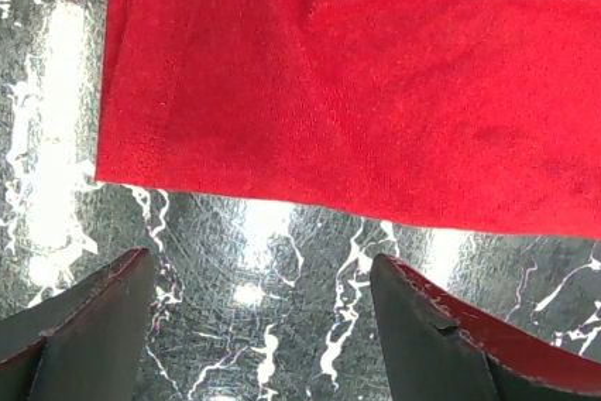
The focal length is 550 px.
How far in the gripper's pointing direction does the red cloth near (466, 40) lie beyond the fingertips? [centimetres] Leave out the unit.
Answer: 12.2
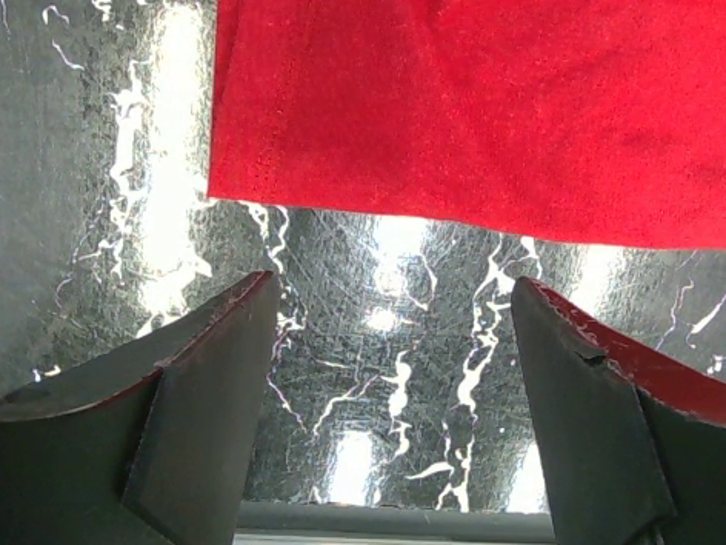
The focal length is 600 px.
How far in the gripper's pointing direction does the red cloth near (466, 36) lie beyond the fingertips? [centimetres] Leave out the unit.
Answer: 11.5
